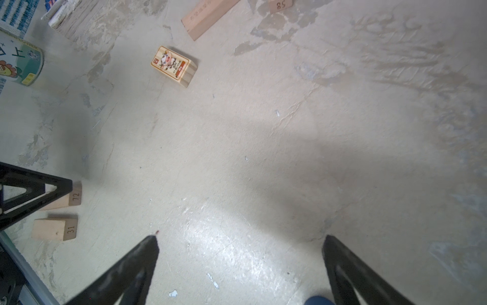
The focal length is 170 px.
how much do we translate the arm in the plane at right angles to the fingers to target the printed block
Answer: 3.2 inches to the left, 3.1 inches up.
